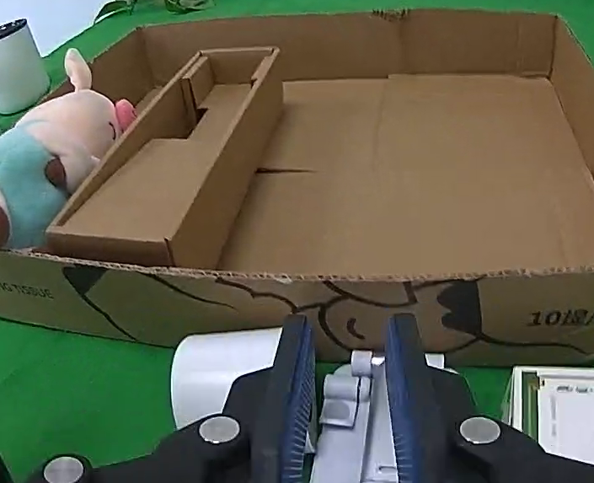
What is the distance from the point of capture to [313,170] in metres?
0.394

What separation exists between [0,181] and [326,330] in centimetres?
20.4

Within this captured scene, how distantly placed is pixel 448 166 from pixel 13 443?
0.347m

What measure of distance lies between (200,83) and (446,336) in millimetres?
314

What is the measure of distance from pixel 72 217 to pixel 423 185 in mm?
235

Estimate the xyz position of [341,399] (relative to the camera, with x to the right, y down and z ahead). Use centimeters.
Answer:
(2.0, 7.4, 23.3)

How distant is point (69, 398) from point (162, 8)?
0.878 metres

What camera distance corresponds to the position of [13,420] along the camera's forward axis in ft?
0.829

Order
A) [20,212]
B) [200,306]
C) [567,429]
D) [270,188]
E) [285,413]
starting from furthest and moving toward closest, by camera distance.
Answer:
[270,188] → [20,212] → [200,306] → [567,429] → [285,413]

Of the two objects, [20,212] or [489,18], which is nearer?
[20,212]

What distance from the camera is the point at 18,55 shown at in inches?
22.61

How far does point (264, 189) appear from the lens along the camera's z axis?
0.383 meters

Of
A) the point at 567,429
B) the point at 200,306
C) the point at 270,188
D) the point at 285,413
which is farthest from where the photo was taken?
the point at 270,188

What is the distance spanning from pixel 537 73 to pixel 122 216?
1.363 ft

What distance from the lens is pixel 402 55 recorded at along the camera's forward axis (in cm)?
48.4

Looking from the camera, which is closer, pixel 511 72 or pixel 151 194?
pixel 151 194

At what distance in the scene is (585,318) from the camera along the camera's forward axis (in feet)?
0.680

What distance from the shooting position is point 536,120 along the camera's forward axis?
15.91 inches

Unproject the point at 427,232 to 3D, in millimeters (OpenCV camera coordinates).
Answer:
(83, -5, 321)

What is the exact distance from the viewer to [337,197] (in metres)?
0.363

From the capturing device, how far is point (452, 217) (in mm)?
329

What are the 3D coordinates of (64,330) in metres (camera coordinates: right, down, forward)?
(-0.146, 0.057, 0.298)

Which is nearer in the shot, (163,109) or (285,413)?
(285,413)
